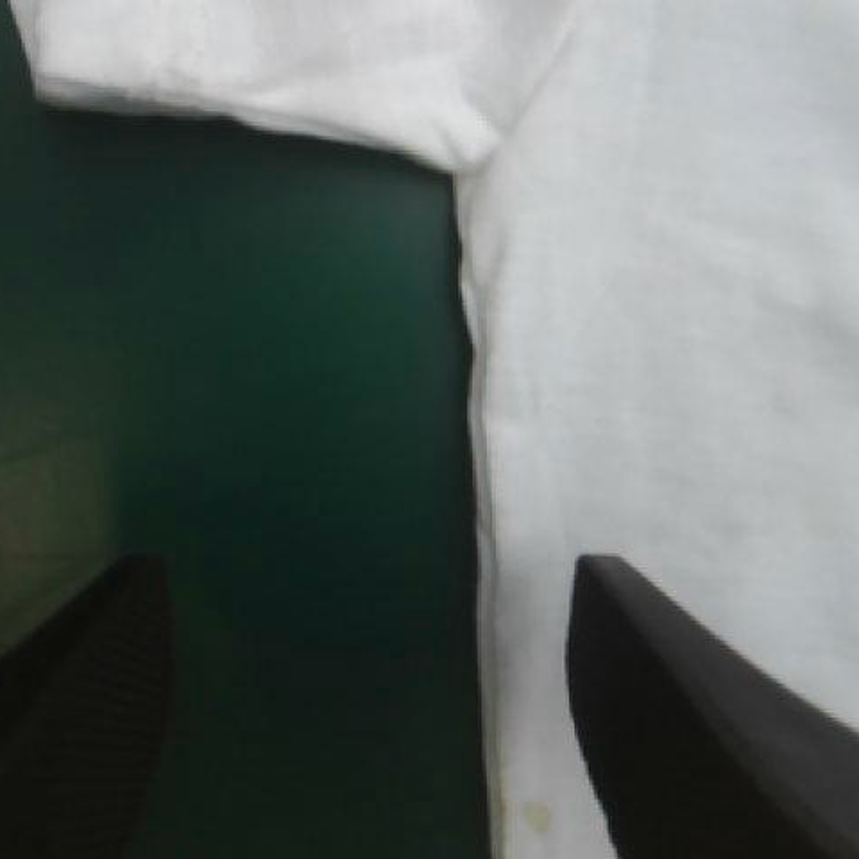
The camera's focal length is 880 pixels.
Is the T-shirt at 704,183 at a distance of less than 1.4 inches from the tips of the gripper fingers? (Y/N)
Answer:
N
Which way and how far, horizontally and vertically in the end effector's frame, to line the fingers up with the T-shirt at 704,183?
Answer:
4.9 centimetres right, 5.3 centimetres up
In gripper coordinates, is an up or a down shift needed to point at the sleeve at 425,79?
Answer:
up
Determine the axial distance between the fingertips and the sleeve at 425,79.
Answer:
3.9 centimetres
